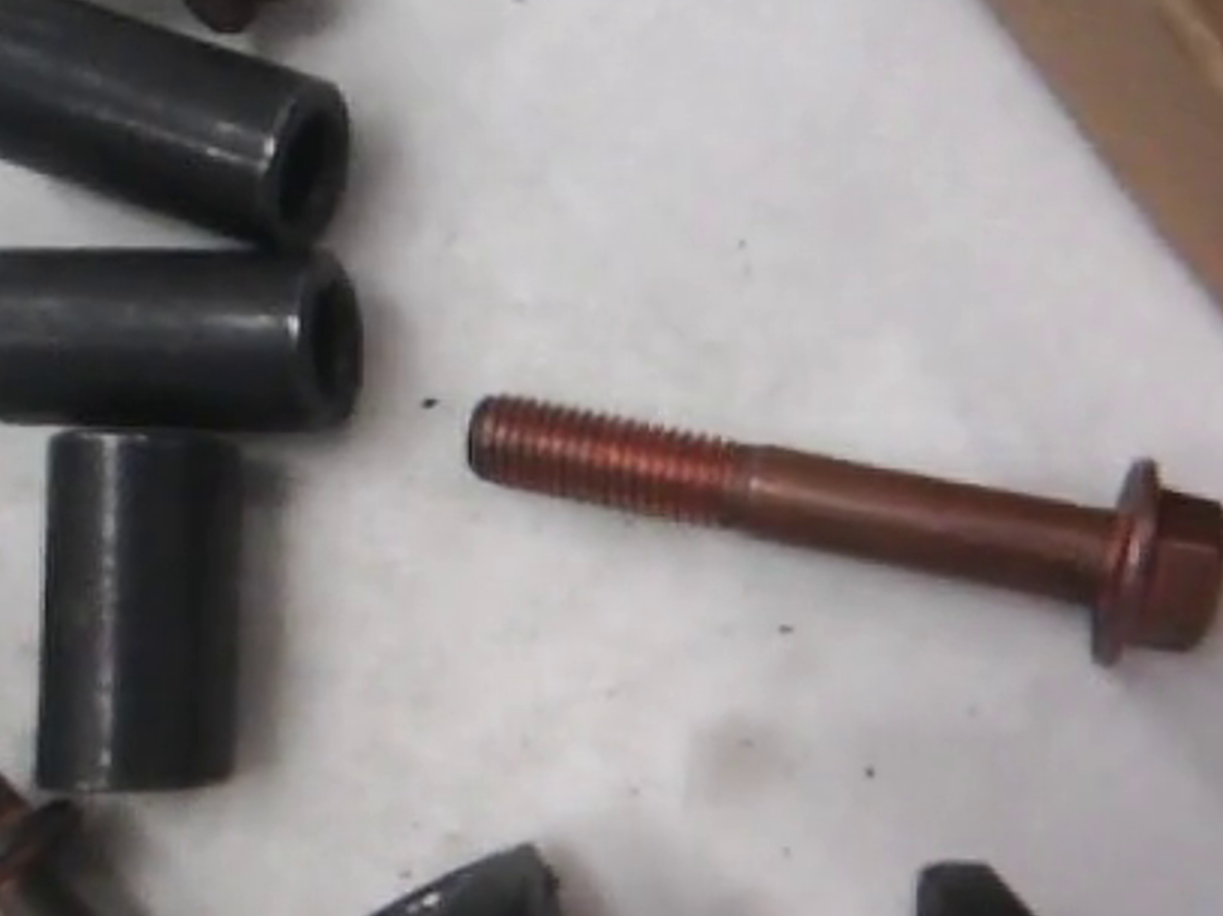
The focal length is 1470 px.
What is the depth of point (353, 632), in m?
0.154
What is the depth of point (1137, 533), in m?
0.137
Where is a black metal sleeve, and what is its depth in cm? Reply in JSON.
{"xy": [220, 139], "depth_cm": 14.1}
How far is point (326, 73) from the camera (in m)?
0.159
